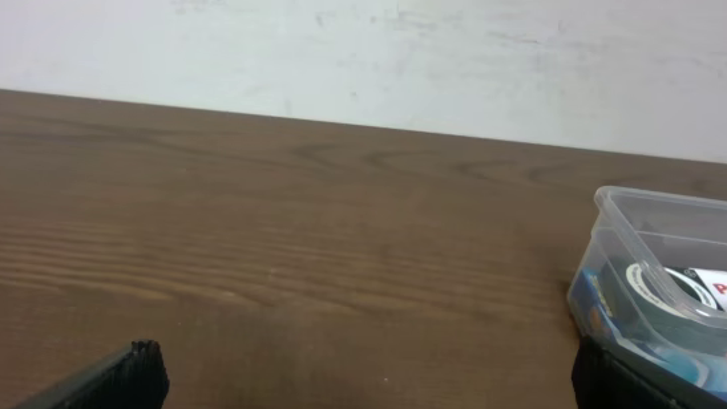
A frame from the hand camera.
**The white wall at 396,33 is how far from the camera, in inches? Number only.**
21.3

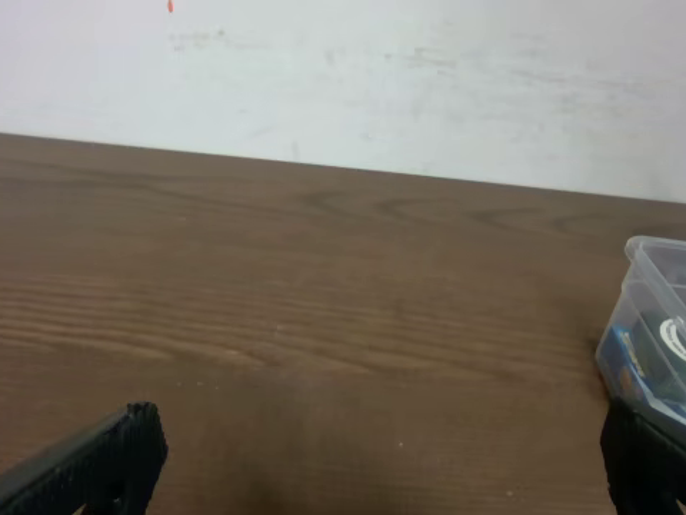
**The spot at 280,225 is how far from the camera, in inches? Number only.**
18.5

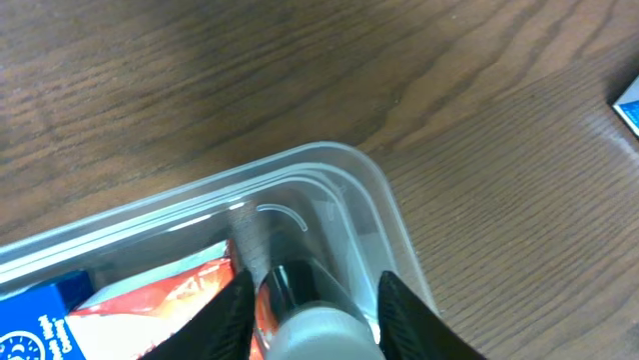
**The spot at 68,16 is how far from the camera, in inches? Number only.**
6.8

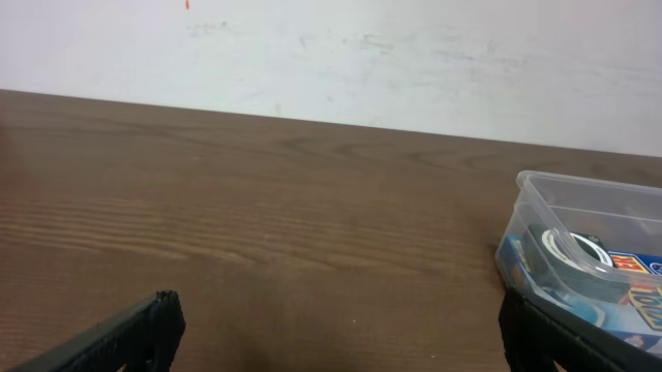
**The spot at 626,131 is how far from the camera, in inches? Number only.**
24.4

